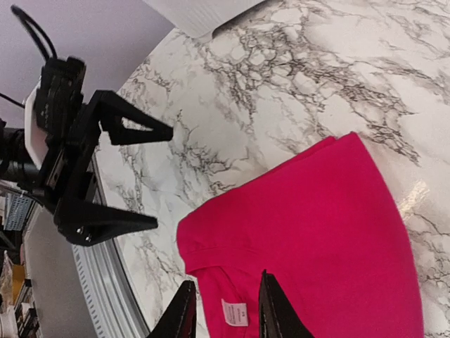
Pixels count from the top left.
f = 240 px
Lining up with the label — what's the left/right and up/down move for the gripper, in cm? Round it. right by 1, down by 13
Tell me the distance from the viewpoint to the label. Use cm. Round it. Digits only. 21
Figure out the distance from the fingertips to the red cloth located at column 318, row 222. Use cm. Round it. Digits only. 13
